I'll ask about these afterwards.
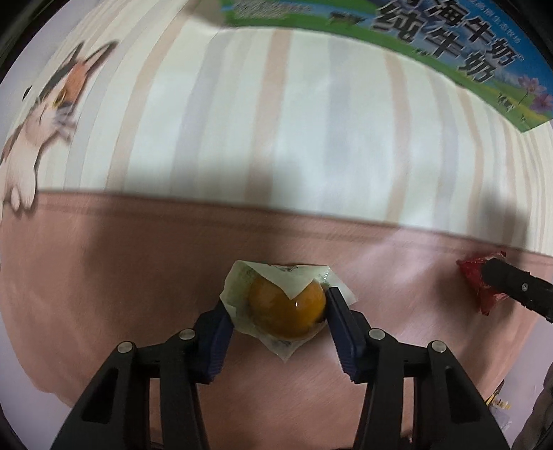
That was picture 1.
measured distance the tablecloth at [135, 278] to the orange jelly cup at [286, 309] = 9.5 centimetres.
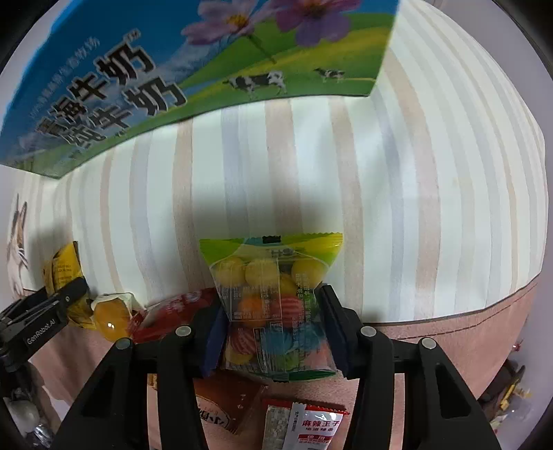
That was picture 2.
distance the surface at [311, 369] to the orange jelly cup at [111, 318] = 14.2 centimetres.
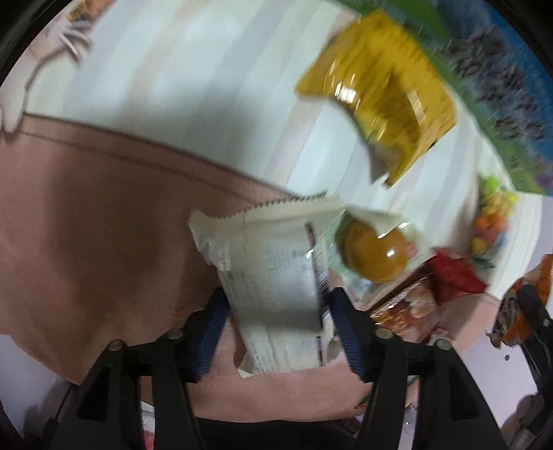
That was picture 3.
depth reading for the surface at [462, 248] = 13.8 centimetres.
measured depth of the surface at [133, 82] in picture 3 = 7.7 centimetres.
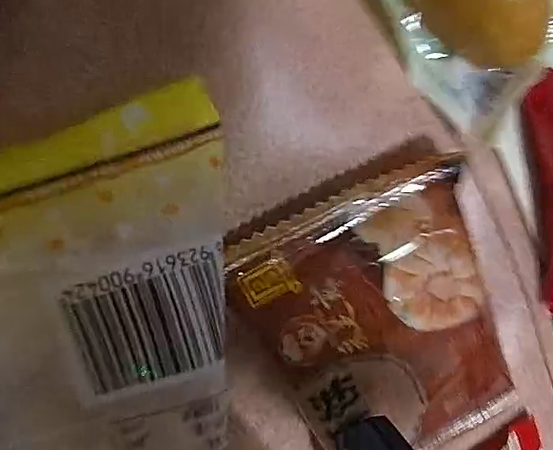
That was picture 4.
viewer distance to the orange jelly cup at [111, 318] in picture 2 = 11.5 centimetres.
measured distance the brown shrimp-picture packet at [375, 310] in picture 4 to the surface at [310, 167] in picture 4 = 3.9 centimetres.
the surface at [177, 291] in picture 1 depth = 11.4 centimetres.
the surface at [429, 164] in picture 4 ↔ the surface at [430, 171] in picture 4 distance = 0.2 centimetres.
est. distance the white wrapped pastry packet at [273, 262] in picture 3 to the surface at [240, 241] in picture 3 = 1.8 centimetres.
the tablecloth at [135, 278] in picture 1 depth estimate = 11.4 centimetres.
